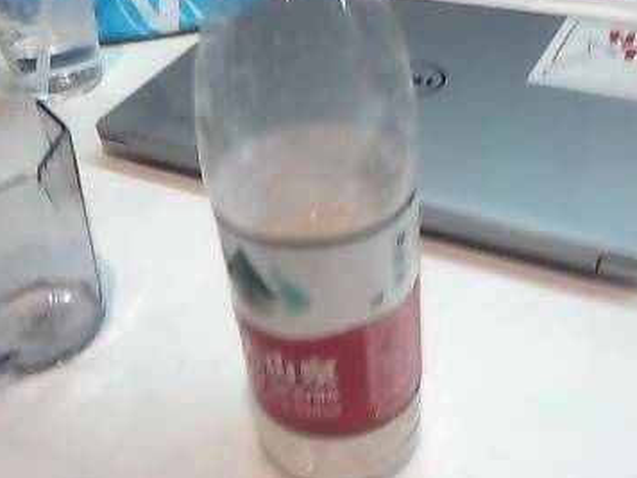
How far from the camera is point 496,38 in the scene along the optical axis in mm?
517

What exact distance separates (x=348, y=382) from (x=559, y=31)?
339 millimetres

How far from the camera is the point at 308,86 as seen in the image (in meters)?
0.202

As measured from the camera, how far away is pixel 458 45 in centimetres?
51.5

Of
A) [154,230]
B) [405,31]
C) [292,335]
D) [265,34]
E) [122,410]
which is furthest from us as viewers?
[405,31]

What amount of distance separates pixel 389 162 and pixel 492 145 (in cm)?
21.5

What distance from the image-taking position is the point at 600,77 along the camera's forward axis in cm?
46.9

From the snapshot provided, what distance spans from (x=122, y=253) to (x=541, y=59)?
0.892ft

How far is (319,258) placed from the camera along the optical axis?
230 millimetres

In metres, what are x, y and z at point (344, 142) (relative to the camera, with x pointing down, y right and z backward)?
(-0.026, 0.007, -0.214)

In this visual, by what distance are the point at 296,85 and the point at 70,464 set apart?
7.87 inches

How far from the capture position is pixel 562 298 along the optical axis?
0.370m

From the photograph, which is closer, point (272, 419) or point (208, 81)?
point (208, 81)

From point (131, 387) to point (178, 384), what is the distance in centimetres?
2.0

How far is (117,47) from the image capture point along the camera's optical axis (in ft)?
1.998

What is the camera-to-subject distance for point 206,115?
21.5cm

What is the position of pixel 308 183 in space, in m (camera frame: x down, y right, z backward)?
(-0.015, -0.003, -0.220)

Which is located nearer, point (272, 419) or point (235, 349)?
point (272, 419)

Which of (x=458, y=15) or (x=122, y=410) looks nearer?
(x=122, y=410)

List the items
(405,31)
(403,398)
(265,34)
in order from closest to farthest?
(265,34), (403,398), (405,31)

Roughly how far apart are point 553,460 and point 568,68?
25.6 centimetres

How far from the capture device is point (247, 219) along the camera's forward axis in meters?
0.225

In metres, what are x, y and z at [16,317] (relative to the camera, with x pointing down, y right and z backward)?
(0.033, -0.127, -0.340)
